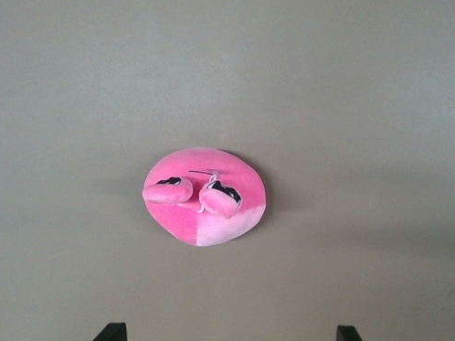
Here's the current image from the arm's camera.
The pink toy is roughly 6.5 inches across.
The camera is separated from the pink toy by 17.0 inches.
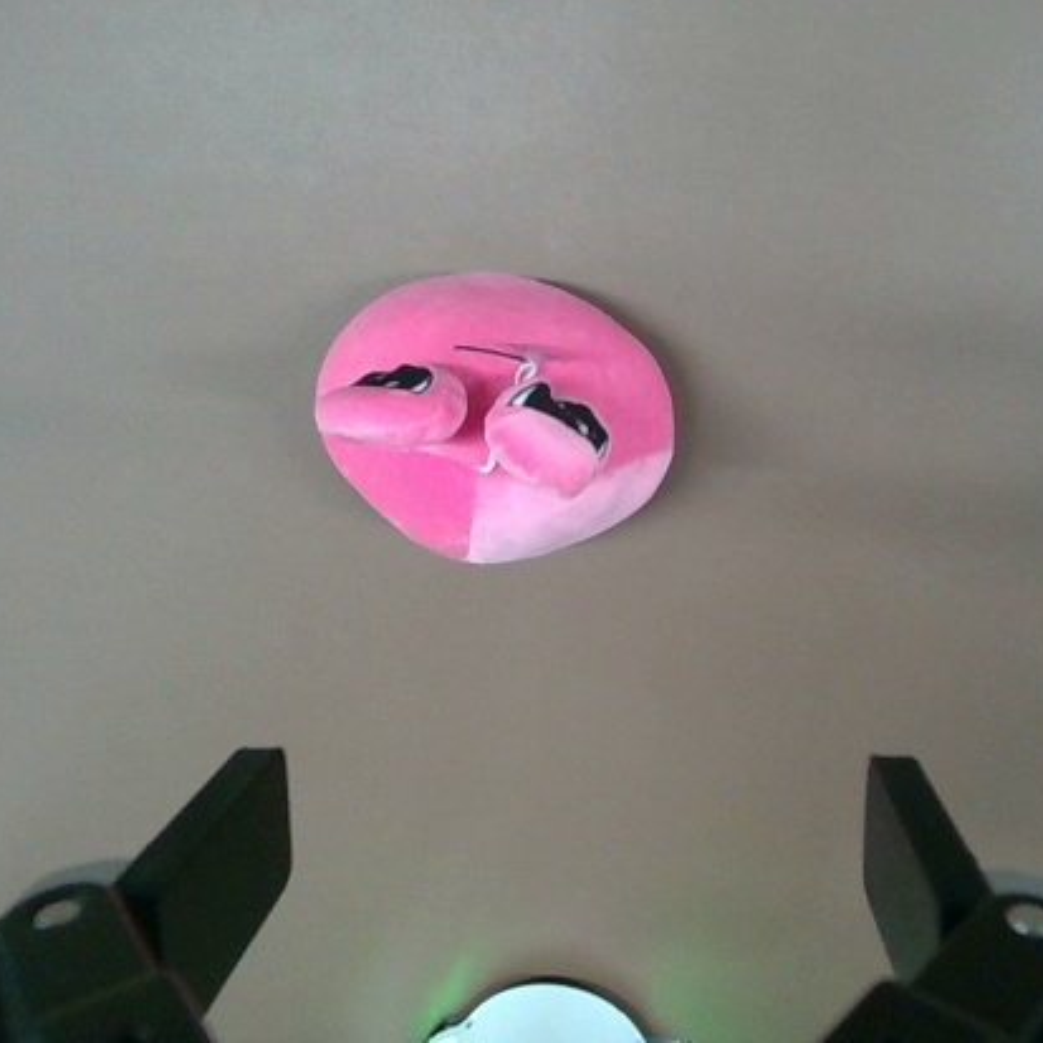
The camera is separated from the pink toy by 16.0 inches.
